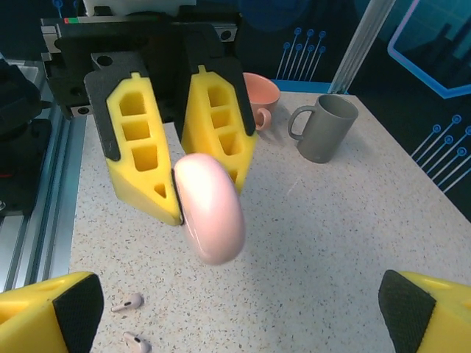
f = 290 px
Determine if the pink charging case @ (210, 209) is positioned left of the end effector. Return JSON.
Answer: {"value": true}
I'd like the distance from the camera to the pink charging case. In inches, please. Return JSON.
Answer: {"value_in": 4.2}
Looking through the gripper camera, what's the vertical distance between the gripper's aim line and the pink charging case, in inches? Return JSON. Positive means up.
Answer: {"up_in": 0.6}
